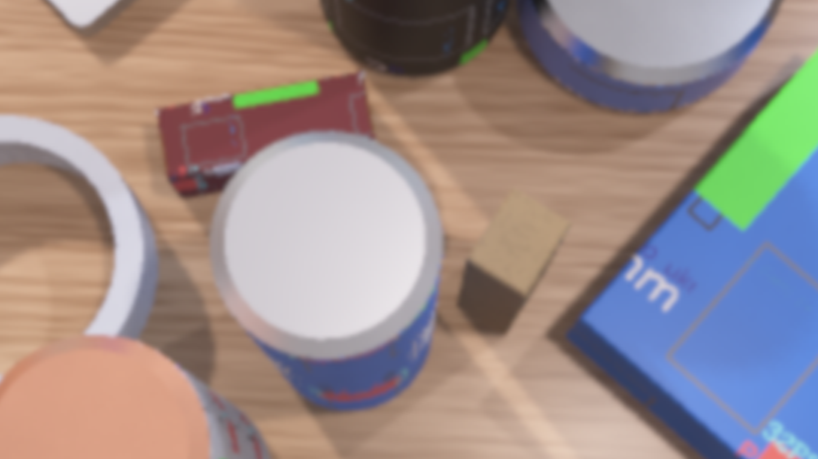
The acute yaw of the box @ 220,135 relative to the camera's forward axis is 79°.
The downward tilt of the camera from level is 76°.
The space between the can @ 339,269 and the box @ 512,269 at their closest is 0.009 meters.
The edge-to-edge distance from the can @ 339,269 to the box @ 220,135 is 0.028 meters.
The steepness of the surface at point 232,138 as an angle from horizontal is 0°.
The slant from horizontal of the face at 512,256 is 0°.
